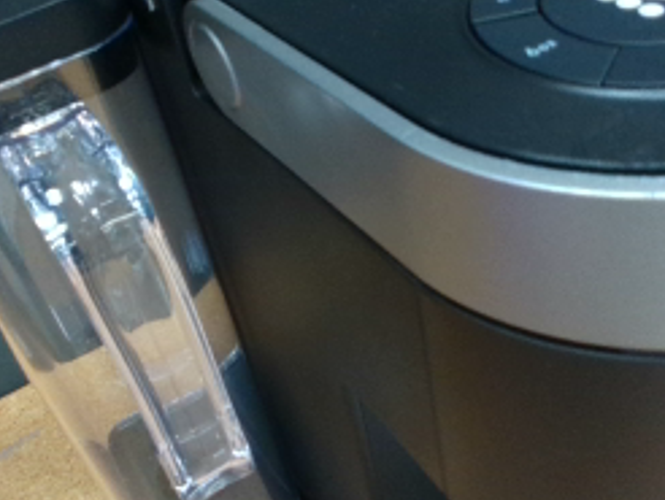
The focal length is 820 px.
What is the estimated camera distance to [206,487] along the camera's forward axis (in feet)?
0.916

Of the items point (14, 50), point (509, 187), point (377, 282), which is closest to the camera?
point (509, 187)

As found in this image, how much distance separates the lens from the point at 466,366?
168mm

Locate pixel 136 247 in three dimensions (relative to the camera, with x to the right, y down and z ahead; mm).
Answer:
(-51, -1, 215)

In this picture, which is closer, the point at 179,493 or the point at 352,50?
the point at 352,50

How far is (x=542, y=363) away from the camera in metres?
0.152

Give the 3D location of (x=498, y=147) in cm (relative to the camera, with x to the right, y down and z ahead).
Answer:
(2.7, -1.6, 13.3)

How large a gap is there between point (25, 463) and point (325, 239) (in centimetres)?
36.9

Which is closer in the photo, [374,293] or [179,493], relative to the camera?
[374,293]

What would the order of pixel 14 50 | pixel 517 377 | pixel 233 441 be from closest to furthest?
pixel 517 377
pixel 14 50
pixel 233 441

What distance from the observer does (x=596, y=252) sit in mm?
130

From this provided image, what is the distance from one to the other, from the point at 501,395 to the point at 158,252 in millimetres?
100

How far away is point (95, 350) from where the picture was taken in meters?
0.274

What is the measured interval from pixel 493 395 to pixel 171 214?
0.466ft

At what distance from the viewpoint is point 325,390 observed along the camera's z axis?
26.8cm

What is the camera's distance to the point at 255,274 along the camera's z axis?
0.267 m

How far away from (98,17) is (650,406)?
0.541ft

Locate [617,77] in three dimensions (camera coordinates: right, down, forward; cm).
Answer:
(4.7, -2.9, 14.0)

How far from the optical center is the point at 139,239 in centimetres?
21.4

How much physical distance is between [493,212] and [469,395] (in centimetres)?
5.5

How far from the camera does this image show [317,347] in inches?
9.82

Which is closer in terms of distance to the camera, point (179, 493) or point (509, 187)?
point (509, 187)

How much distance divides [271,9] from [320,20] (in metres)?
0.014
